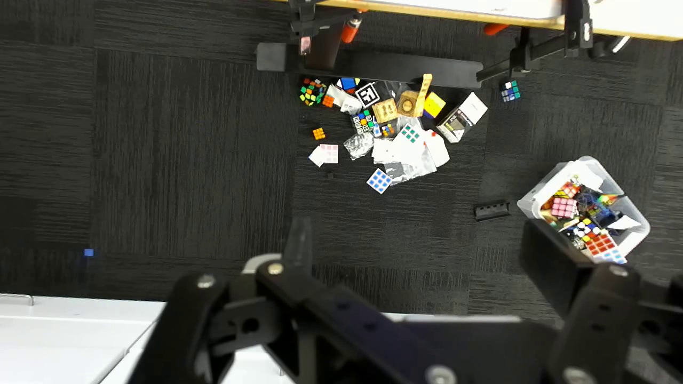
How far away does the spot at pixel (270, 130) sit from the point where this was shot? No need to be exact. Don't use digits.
One hundred twenty-four centimetres.

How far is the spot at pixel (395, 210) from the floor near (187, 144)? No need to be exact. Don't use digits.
Seventy centimetres.

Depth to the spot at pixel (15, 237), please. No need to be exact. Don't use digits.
One hundred twenty-one centimetres.

